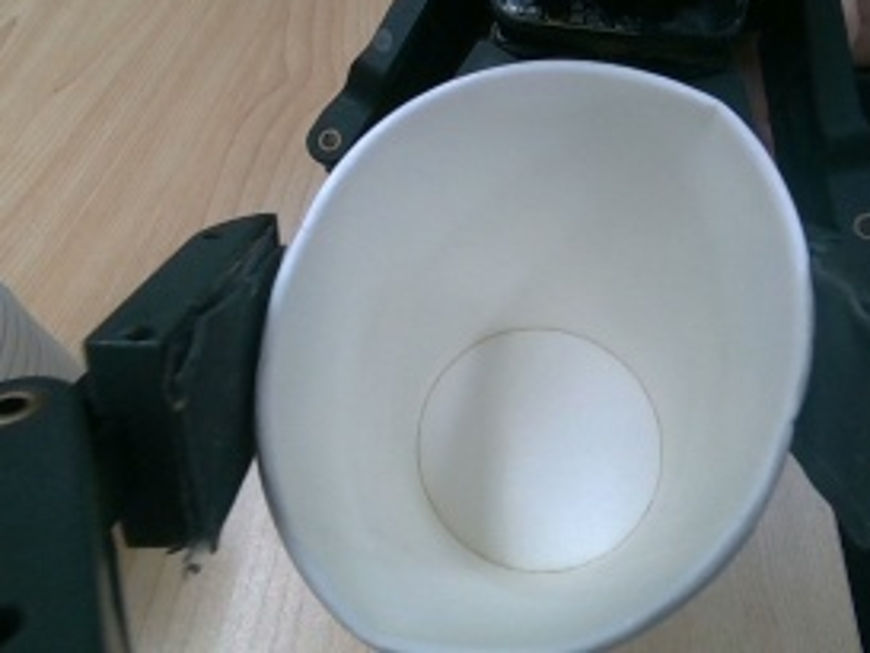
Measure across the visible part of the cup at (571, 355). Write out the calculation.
Physical size ≈ 6.7 cm
Edge pixels: (266, 355), (807, 355)
Size in pixels = 807 − 266 = 541 px
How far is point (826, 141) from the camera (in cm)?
12.3
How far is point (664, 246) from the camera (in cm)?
10.2
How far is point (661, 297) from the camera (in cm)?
10.6
